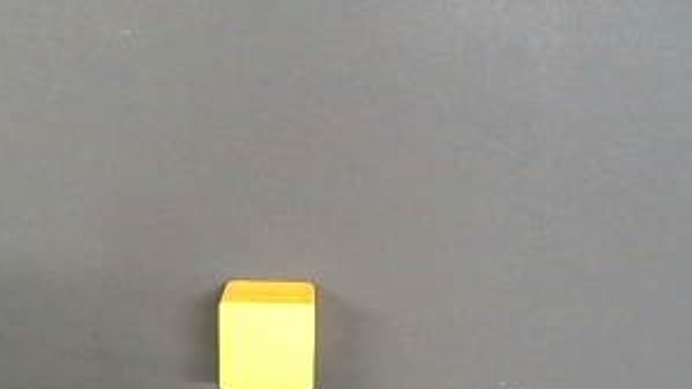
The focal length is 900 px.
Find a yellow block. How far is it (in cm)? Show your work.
Position in the image: (267, 318)
Edge pixels: (221, 336), (313, 336)
Size in pixels = 313 - 221 = 92 px
Actual size: about 4.9 cm
Distance = focal length * actual size / size in pixels = 900 * 4.9 / 92 = 47.9 cm
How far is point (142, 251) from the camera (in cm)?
51.8
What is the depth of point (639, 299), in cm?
51.5
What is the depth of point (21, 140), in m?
0.505
